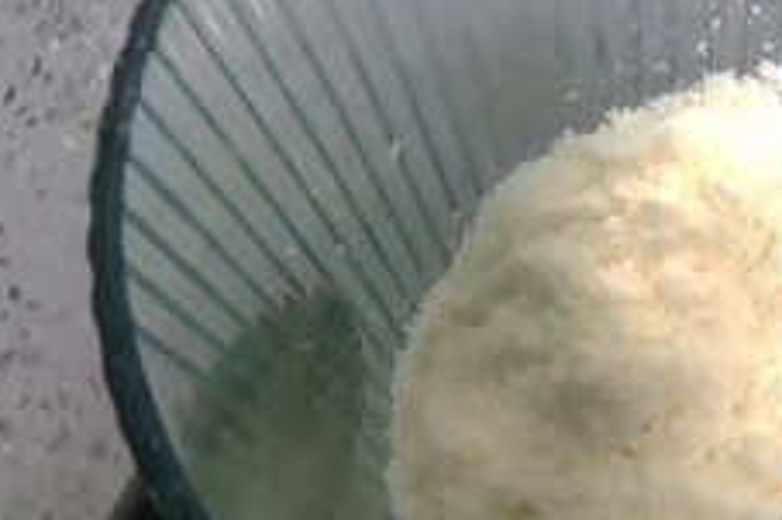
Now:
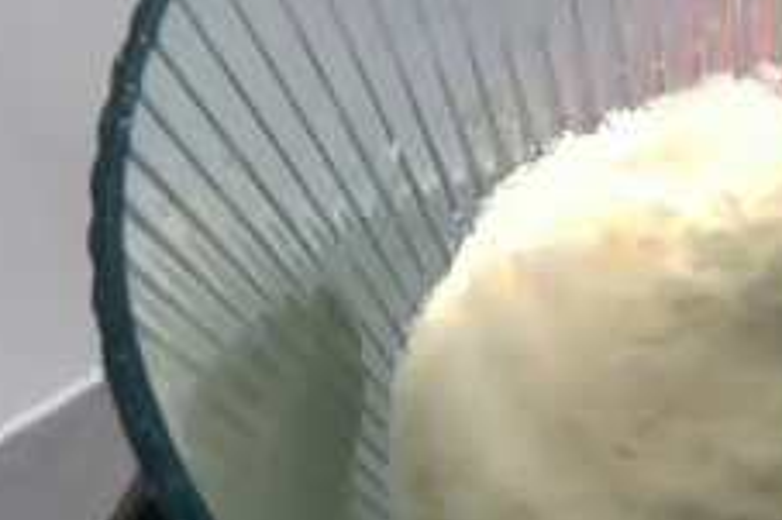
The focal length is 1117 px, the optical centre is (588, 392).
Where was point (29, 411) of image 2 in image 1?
out of view
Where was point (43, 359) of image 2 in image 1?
out of view
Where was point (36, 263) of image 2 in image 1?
out of view
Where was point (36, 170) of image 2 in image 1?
out of view
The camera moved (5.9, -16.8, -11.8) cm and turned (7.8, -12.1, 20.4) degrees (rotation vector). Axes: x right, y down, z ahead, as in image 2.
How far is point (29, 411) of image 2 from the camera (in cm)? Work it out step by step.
Same point in image 1: out of view, so can't triangulate
Depth ≈ 46.9 cm
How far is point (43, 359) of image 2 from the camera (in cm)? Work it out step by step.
Same point in image 1: out of view, so can't triangulate
Depth ≈ 45.1 cm
